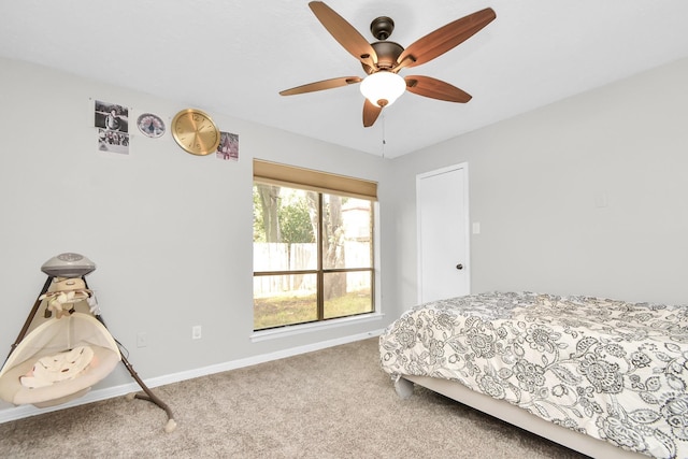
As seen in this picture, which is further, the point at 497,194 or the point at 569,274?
the point at 497,194

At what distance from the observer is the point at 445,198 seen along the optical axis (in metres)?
3.70

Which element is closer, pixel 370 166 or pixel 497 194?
pixel 497 194

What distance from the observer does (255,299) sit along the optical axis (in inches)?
134

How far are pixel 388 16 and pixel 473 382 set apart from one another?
2155 mm

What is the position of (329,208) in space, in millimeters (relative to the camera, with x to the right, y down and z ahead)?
(-188, -278, 4145)

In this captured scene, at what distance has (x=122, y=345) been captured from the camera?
248 cm

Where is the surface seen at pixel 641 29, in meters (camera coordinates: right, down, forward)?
(1.76, -1.18, 1.90)

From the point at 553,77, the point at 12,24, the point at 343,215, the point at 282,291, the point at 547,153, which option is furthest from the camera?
the point at 343,215

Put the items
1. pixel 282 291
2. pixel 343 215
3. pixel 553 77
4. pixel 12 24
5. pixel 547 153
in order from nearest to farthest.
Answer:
pixel 12 24 → pixel 553 77 → pixel 547 153 → pixel 282 291 → pixel 343 215

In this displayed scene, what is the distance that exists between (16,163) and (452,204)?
3.73 metres

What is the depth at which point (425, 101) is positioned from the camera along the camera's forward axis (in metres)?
2.78

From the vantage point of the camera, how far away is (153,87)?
2535mm

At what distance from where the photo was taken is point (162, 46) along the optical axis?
204cm

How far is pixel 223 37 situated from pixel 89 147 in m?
1.38

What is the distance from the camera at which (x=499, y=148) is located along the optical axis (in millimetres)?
3207

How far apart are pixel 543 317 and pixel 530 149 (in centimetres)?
172

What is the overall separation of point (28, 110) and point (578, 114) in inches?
164

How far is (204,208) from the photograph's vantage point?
2906 mm

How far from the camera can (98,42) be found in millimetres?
2002

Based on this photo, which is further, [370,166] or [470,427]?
[370,166]

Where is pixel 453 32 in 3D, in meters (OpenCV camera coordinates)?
(0.49, -0.89, 1.45)

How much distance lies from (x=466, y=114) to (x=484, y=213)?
3.30 feet
